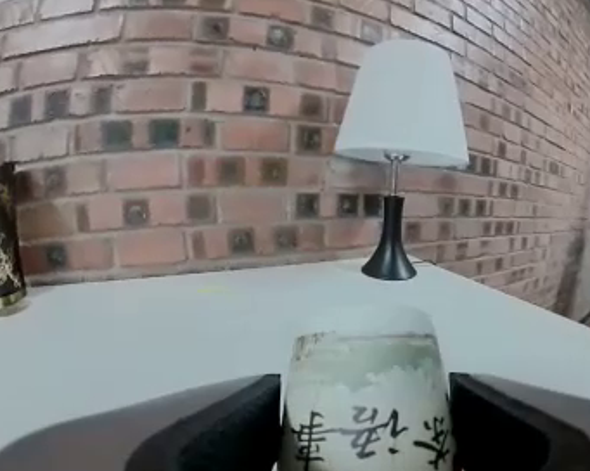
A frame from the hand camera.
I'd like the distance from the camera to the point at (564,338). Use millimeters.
176mm

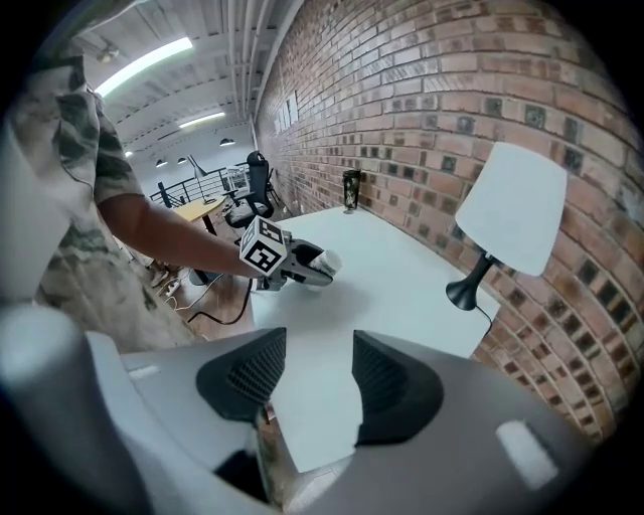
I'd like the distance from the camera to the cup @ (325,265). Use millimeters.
340mm

